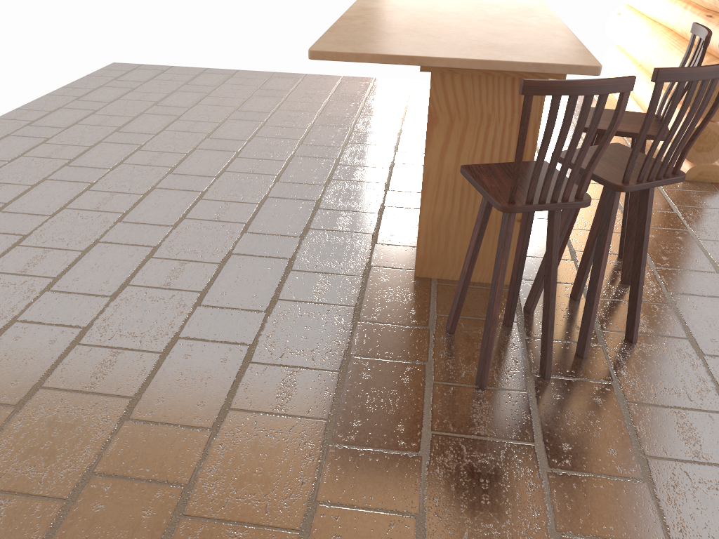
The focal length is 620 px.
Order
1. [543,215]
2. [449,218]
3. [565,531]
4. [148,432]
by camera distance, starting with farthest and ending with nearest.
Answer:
[543,215]
[449,218]
[148,432]
[565,531]

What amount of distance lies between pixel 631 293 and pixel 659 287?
66 cm

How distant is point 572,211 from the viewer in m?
2.84

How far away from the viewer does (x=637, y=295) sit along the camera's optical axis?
9.43 ft

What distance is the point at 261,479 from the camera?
7.34ft

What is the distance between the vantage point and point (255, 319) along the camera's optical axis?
3.08 m

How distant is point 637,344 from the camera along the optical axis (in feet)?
9.80

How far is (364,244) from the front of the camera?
12.4 ft

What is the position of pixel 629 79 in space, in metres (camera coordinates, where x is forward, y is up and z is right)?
(2.06, 0.63, 0.89)

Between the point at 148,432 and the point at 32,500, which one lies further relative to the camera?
the point at 148,432

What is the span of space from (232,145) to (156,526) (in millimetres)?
3683

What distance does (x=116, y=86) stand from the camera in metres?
6.68

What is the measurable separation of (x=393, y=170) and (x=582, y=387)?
2.56 m

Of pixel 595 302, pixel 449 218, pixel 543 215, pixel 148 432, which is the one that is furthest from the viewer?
pixel 543 215

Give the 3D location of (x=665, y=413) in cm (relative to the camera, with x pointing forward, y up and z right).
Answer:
(258, -60, 127)

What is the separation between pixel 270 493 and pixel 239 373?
68 cm

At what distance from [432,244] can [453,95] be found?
2.64ft

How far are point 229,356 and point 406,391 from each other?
32.3 inches

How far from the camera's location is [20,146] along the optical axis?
16.6 ft

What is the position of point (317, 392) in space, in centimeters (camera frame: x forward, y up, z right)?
(264, -52, -18)

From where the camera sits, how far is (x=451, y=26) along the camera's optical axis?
3.16 meters

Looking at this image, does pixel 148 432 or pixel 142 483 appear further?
pixel 148 432

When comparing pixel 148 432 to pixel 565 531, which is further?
pixel 148 432
